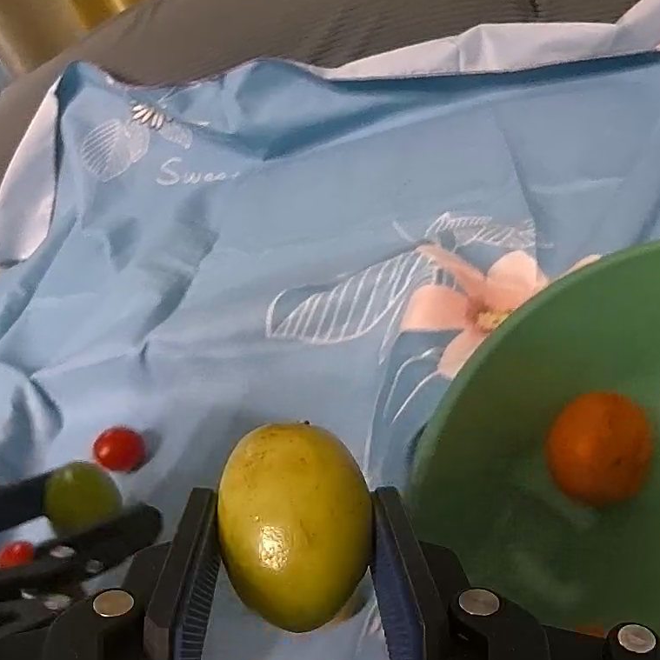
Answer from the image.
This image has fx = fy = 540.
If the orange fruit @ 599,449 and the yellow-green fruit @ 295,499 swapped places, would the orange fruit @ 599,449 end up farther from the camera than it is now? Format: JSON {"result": "no"}
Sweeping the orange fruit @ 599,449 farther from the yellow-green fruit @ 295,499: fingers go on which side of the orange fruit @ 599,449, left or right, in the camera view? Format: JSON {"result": "left"}
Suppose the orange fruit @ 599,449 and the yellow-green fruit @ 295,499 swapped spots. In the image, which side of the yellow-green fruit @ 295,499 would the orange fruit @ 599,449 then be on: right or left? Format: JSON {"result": "left"}
